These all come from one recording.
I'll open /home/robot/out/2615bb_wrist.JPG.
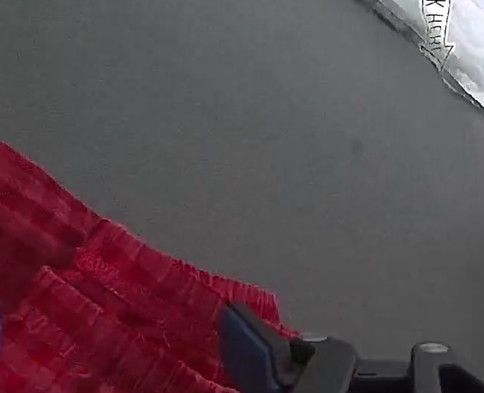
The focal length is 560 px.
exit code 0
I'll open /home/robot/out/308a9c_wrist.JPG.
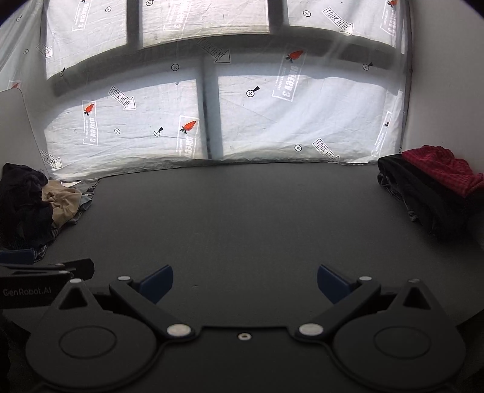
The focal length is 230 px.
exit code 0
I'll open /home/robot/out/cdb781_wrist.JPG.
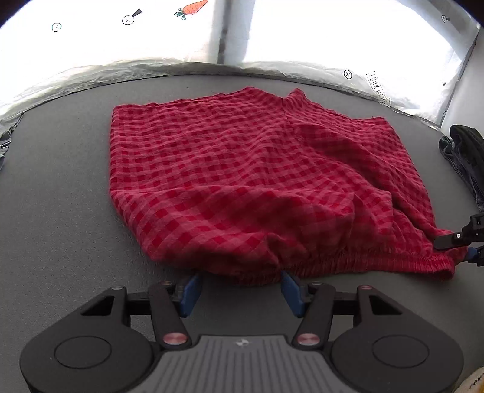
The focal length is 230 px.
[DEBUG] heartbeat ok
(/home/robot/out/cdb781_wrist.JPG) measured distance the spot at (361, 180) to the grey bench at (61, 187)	37 cm
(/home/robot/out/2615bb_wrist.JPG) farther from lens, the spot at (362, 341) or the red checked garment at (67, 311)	The spot at (362, 341)
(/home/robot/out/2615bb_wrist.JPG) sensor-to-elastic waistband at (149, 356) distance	19 cm
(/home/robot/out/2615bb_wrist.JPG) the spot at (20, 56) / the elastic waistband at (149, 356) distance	15 cm
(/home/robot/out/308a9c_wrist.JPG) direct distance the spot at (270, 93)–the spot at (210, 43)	29 cm
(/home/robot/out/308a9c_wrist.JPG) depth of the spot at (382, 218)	58 cm
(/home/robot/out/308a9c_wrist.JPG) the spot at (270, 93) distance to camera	75 cm
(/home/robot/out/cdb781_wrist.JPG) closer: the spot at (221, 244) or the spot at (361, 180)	The spot at (221, 244)
